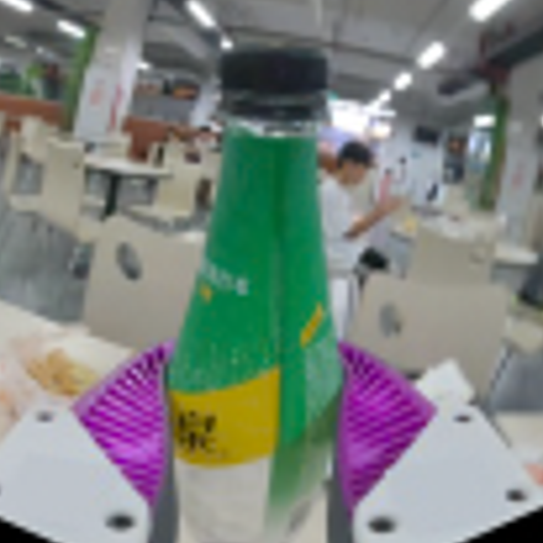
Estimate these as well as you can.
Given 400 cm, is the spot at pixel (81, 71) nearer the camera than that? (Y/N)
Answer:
N
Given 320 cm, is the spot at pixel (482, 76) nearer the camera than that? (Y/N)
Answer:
N
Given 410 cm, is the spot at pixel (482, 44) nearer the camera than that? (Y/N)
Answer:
N
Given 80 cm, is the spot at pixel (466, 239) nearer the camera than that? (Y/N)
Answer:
N
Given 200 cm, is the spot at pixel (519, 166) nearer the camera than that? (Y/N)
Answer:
N
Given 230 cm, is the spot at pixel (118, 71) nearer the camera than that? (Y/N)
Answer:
N
